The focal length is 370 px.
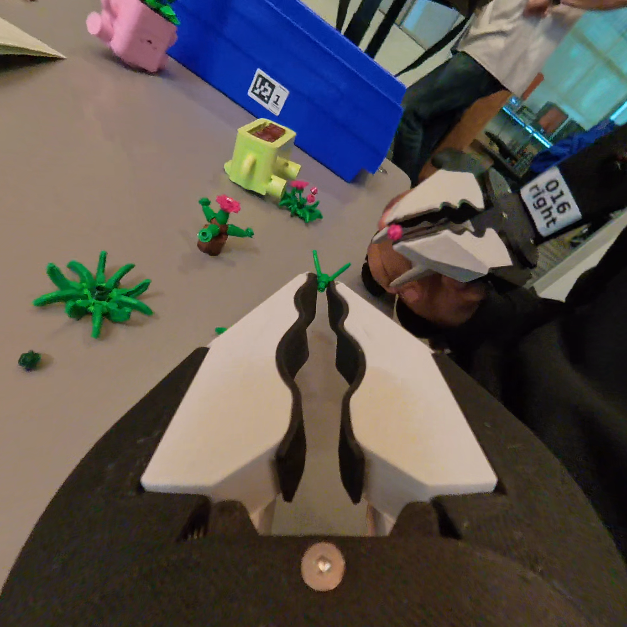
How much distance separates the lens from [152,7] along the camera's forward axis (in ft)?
1.065

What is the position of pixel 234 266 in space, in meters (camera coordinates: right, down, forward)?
(-0.052, -0.031, 0.247)

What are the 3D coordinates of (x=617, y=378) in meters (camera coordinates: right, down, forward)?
(0.187, 0.040, 0.217)

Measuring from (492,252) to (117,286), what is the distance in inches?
7.90

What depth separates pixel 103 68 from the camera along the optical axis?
325 mm

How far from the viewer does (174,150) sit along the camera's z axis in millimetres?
299

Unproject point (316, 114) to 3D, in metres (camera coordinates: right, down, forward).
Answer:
(0.004, -0.224, 0.415)

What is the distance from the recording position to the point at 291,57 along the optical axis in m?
0.384

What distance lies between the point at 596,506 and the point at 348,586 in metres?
0.194

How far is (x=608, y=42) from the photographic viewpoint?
15.485ft

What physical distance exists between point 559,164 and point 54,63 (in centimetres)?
37.6

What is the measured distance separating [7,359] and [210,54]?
39.6cm

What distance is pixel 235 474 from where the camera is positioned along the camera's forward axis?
2.59 inches

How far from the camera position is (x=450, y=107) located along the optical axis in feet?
6.035

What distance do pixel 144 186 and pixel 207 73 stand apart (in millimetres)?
247

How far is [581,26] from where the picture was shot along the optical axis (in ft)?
15.687

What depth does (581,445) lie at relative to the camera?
0.654 ft
